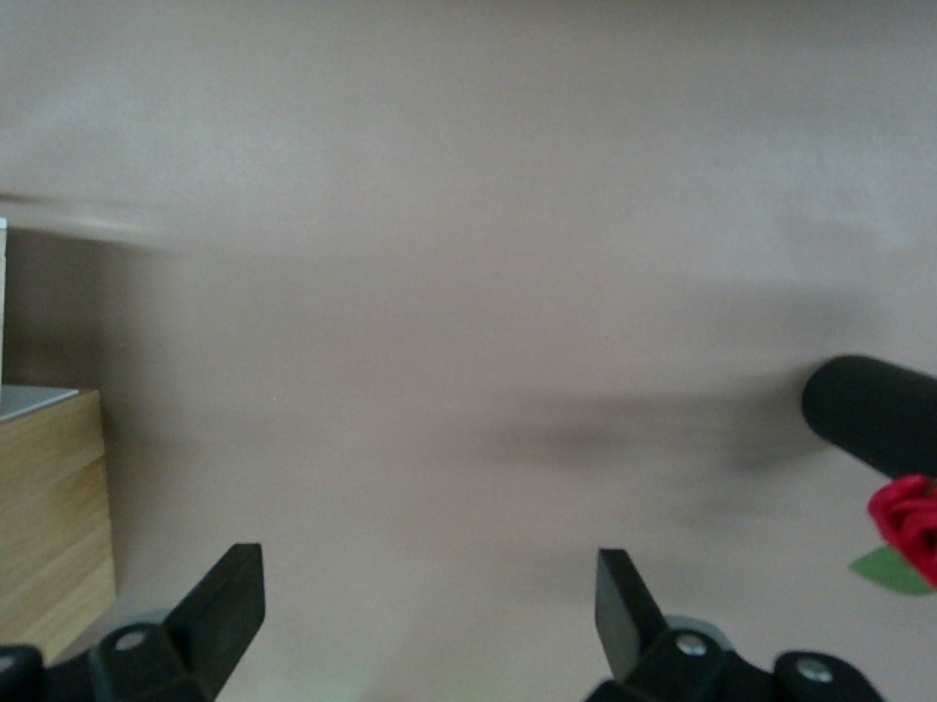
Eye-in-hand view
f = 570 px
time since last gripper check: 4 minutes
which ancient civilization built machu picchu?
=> the inca
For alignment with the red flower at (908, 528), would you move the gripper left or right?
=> Right.
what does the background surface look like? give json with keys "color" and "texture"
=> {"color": "pale pinkish grey", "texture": "smooth"}
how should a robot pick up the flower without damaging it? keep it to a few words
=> gently, avoiding squeezing the petals
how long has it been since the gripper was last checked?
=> it's been 4 minutes since the last gripper check.
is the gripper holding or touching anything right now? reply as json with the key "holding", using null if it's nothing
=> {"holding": null}
